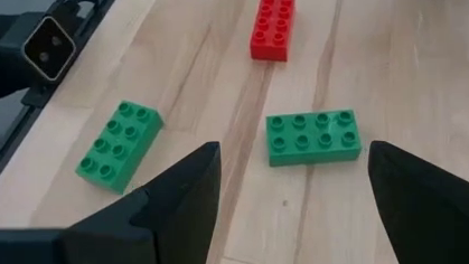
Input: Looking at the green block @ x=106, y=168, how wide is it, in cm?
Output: ~3.5 centimetres
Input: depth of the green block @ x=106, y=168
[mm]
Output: ~250 millimetres
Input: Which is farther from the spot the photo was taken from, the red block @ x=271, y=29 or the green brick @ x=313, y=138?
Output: The red block
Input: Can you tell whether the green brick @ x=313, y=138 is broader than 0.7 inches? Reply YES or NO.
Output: YES
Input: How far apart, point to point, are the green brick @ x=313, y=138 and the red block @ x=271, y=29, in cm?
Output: ~10.9 centimetres
